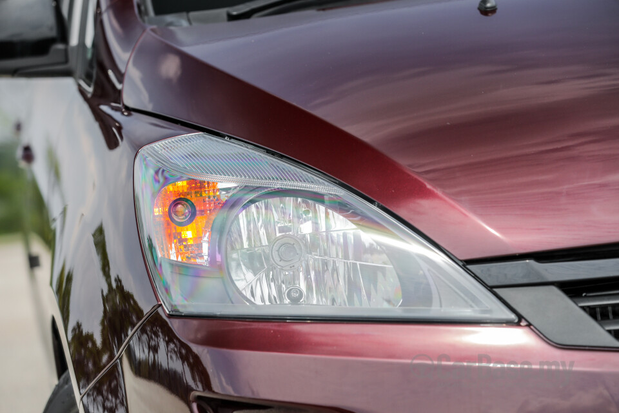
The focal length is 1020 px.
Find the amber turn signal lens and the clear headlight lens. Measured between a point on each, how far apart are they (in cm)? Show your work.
Amber turn signal lens: at (186, 219), depth ≈ 128.1 cm
Clear headlight lens: at (284, 242), depth ≈ 126.1 cm
Difference across the image ≈ 12.7 cm
Depth difference = 128.1 - 126.1 = 2.0 cm
Straight-line distance = √(difference across the image² + depth difference²) = √(12.7² + 2.0²) = 12.9 cm
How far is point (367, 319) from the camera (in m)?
1.199
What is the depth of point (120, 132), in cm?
141.4
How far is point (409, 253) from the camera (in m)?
1.227
